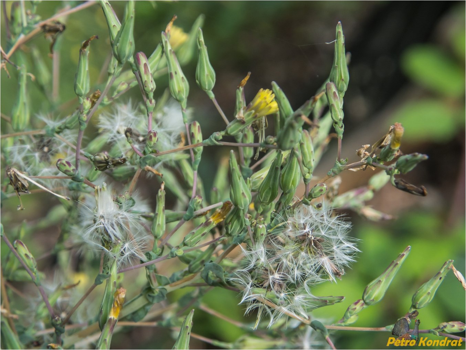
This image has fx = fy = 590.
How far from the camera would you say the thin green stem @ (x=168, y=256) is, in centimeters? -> 11.5 centimeters
